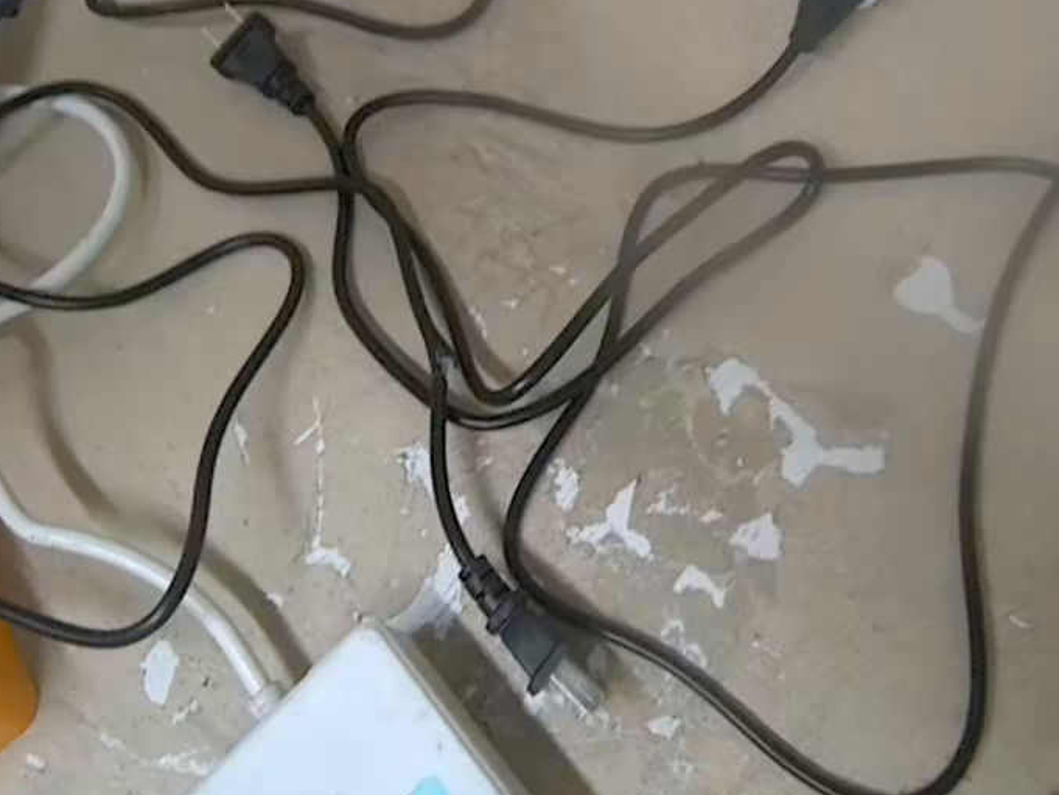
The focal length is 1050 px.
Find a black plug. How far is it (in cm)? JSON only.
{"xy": [244, 56], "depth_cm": 41.1}
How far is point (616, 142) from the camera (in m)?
0.391
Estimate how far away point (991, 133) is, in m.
0.376
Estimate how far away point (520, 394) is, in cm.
32.4
